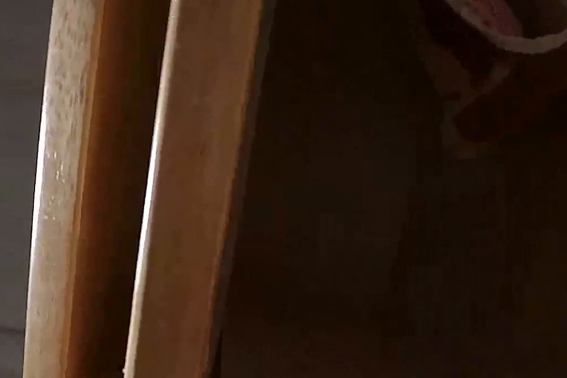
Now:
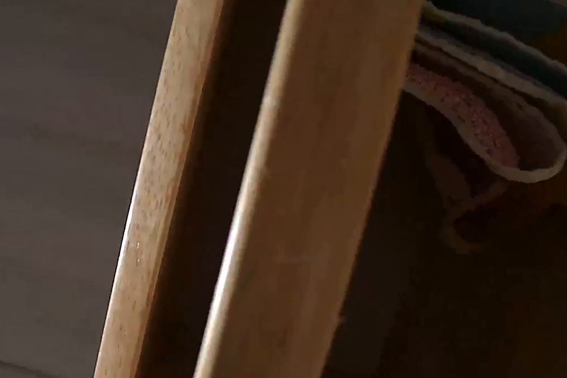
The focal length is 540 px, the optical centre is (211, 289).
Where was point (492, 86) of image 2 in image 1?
out of view
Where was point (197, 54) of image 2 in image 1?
out of view
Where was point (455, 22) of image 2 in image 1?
out of view
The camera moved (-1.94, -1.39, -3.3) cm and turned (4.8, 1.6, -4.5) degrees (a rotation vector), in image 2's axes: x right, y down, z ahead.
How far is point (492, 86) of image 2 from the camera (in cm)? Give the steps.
Match in image 1: out of view, so can't triangulate
Estimated depth ≈ 22.4 cm
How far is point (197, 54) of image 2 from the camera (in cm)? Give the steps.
Match in image 1: out of view, so can't triangulate
Estimated depth ≈ 16.9 cm
